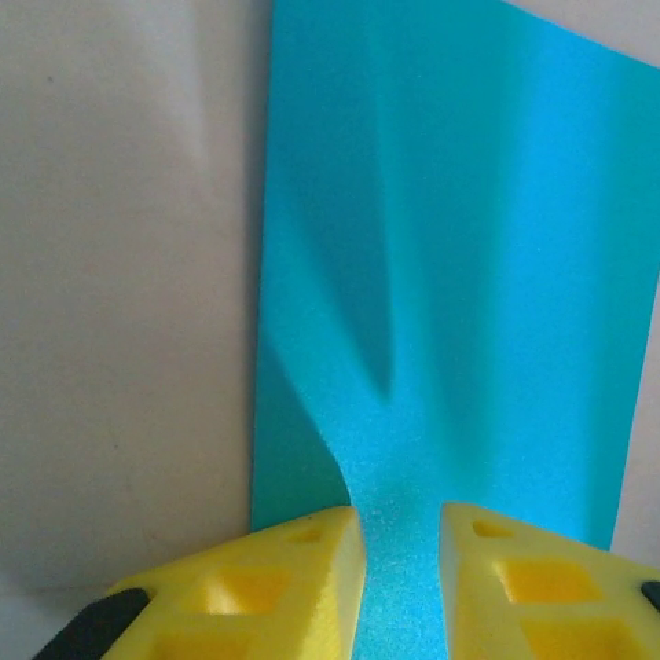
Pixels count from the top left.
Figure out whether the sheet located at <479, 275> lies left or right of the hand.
right
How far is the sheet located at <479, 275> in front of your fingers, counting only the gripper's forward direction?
about 0.02 metres
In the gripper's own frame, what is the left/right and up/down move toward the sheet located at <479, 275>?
0.02 metres right / 0.04 metres up
